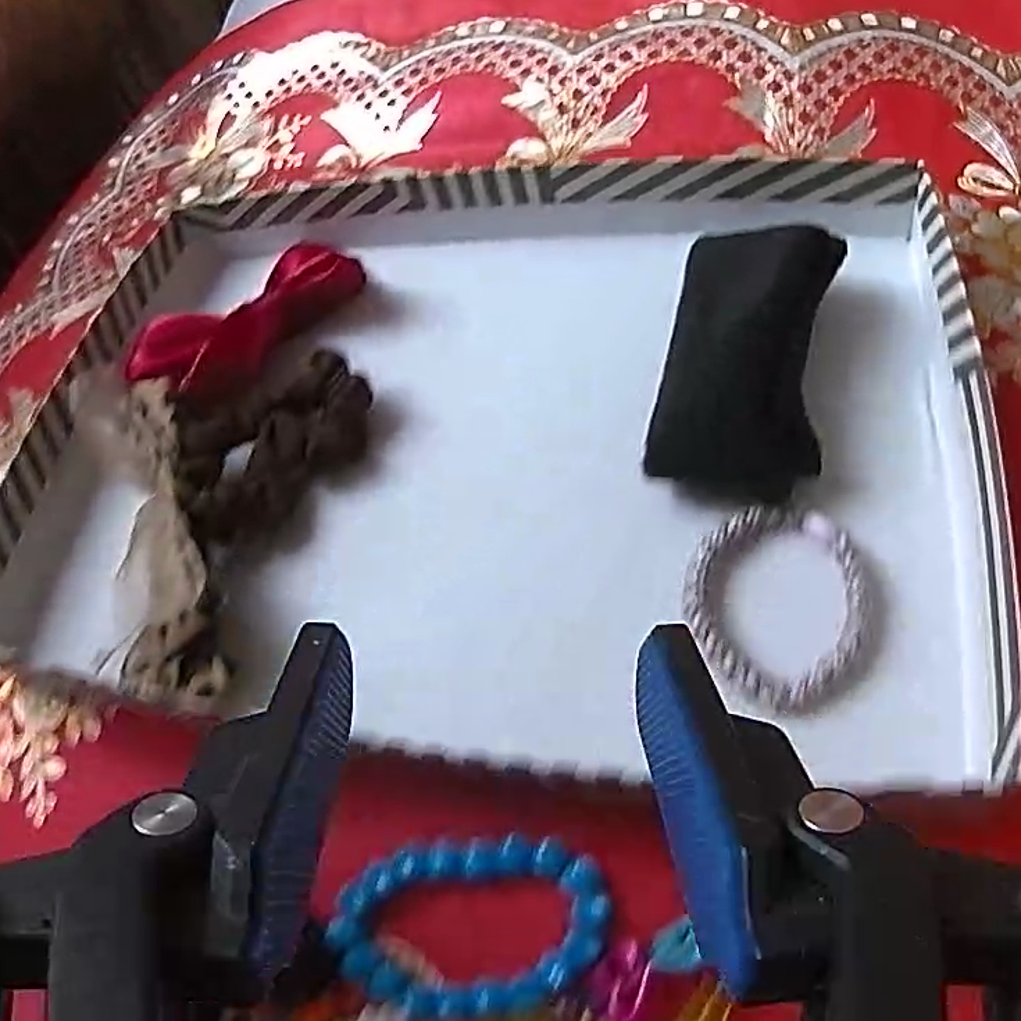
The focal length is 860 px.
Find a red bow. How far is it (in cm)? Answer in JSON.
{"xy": [206, 353], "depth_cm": 30.4}
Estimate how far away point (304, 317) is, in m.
0.35
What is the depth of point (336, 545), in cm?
28.0
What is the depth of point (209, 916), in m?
0.07
